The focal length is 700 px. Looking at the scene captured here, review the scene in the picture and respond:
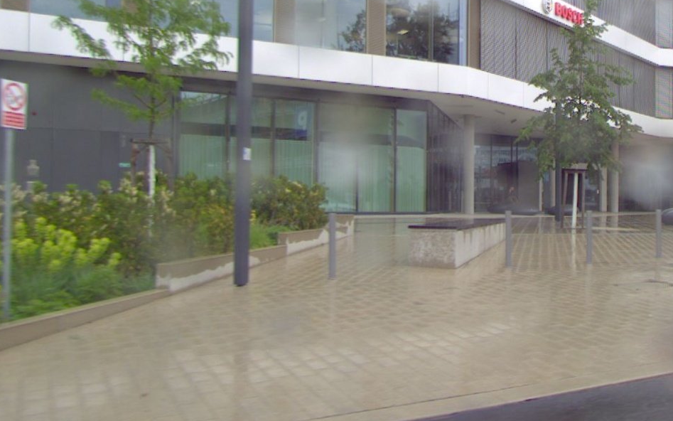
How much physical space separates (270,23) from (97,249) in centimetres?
1562

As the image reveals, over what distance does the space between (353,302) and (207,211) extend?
6.10 m

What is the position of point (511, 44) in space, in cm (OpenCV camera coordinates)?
(754, -689, 2928)

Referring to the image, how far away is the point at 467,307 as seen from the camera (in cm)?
771

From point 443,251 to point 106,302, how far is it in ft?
17.5

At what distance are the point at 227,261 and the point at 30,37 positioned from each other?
13571mm

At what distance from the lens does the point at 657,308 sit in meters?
7.56

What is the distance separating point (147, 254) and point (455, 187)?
28.2 m

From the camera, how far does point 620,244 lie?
1416 cm

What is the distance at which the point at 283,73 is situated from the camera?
23961mm

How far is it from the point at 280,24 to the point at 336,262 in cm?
1466

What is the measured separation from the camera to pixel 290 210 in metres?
14.9

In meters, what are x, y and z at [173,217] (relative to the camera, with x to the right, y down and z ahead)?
(-2.34, 0.09, 10.89)

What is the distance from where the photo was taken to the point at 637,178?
5023 centimetres

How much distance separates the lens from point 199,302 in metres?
9.83

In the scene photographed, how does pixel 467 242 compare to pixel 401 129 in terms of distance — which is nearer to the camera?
pixel 467 242

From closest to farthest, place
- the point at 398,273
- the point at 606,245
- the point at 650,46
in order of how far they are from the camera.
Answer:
the point at 398,273 → the point at 606,245 → the point at 650,46

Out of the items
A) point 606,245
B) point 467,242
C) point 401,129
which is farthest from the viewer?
point 401,129

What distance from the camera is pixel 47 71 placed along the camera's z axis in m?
22.9

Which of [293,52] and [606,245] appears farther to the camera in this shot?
[293,52]

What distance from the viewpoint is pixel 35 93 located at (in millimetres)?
22807

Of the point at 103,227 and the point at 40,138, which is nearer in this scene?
the point at 103,227

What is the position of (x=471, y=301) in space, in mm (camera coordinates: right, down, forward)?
(1569, 1016, 8025)
